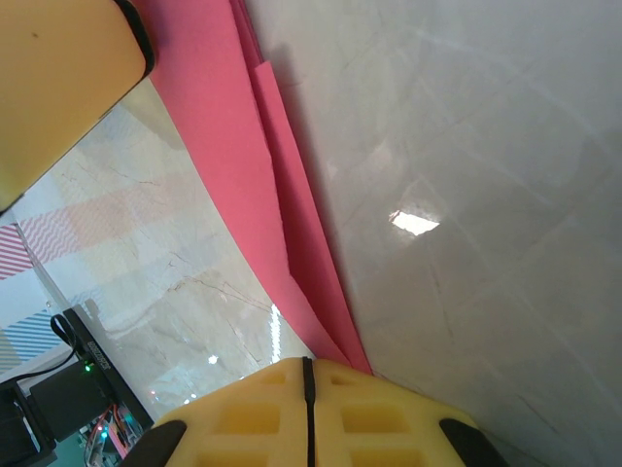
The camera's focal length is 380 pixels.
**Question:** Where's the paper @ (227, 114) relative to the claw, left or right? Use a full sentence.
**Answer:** With the gripper as reference, the paper @ (227, 114) sits to the left.

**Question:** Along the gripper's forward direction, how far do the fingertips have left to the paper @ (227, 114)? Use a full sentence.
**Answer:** The fingertips would draw even with the paper @ (227, 114) after a forward move of 0.011 metres.

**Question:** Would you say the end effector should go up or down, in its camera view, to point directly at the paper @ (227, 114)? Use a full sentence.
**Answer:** In the camera picture, the jaws need to travel toward the paper @ (227, 114) by going up.

